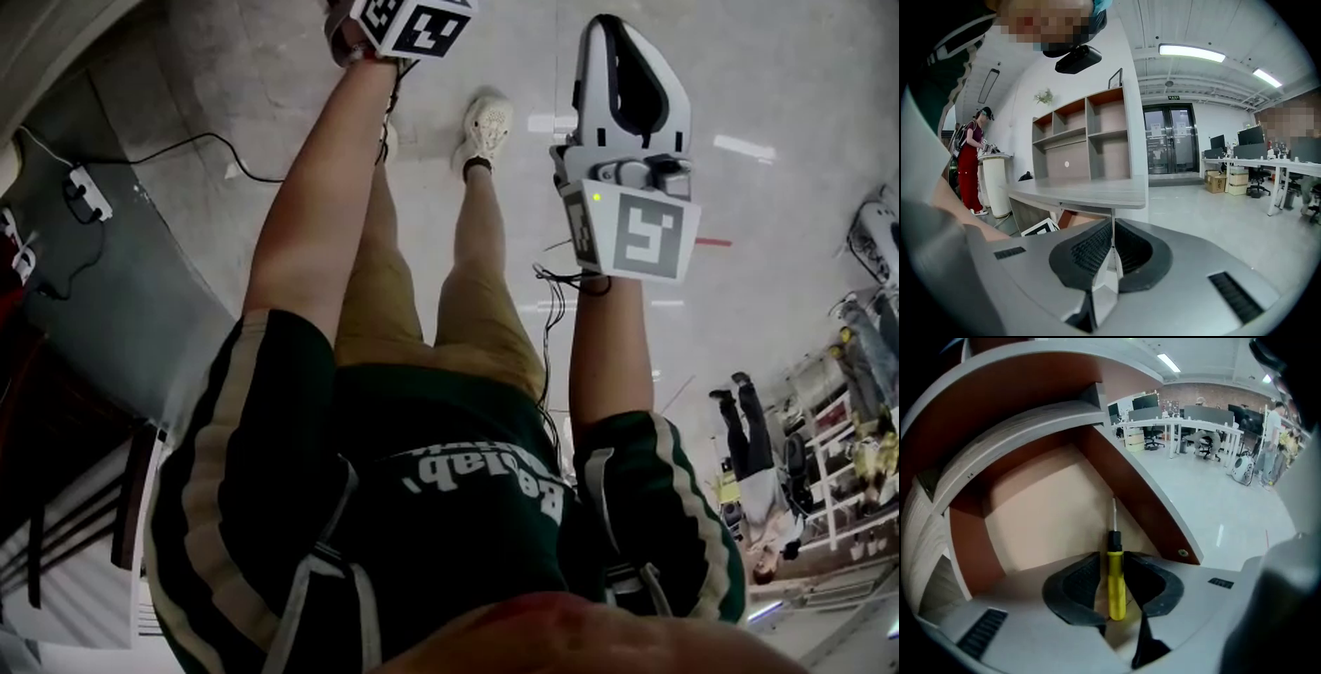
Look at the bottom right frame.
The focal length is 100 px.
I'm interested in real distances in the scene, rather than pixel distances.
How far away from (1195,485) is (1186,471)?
1.485 ft

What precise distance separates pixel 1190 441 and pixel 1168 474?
359.5 centimetres

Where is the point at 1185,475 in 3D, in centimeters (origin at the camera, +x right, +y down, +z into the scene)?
(113.1, -45.0, 124.3)

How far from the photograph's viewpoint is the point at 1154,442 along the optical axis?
2.594m

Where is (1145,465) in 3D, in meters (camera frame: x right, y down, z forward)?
(0.661, -0.759, 1.720)

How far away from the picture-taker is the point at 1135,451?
250.6 cm

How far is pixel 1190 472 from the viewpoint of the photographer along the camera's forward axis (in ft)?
4.180

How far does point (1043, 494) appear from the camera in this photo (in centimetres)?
10.2

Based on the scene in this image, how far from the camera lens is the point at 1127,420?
6.564 ft

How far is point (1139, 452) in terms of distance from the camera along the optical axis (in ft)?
7.936

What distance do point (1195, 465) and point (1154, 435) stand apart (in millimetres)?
1597

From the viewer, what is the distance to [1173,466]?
59.84 inches

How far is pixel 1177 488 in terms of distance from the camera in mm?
1065

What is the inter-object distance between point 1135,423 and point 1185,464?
4.748 feet

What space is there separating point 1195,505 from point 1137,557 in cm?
110.8

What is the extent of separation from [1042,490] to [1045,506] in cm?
2.0

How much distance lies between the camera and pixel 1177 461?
65.75 inches

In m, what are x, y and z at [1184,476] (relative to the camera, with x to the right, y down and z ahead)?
(1.080, -0.418, 1.218)
